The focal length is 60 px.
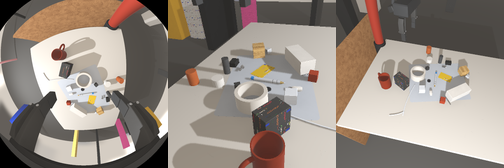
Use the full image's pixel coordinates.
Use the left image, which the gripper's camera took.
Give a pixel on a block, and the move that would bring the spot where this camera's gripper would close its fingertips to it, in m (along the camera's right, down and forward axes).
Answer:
[69, 88], offset (-0.093, 0.005, 0.286)

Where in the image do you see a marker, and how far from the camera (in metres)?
(85, 94), 0.436 metres

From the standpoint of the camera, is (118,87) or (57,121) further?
(57,121)

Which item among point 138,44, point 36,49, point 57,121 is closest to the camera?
point 36,49

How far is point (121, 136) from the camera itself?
1.092 metres

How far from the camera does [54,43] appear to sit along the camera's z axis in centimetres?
31.3

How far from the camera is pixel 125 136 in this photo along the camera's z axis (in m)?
1.029

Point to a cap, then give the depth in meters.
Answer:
[107,83], 0.381 meters

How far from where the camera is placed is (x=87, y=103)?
0.481m

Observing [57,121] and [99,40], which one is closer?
[99,40]

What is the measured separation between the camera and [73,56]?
0.350m

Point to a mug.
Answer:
(58, 53)

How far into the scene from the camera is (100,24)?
0.343 metres

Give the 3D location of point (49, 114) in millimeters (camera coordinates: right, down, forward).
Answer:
(-1208, 1042, 1718)

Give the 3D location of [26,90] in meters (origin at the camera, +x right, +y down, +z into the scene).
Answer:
(-1.877, 0.222, 1.400)

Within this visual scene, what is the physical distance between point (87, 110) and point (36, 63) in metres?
0.590

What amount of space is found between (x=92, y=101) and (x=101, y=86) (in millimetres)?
147

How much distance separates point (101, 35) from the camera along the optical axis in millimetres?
290

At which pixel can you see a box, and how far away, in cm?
(65, 69), 30.5 cm

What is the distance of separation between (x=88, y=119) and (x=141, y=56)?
5.687ft

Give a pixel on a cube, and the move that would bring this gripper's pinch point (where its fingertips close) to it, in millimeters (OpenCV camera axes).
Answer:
(96, 84), offset (79, -17, 288)

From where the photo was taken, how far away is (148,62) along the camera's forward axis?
94.0 cm

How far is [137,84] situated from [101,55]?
157.8cm
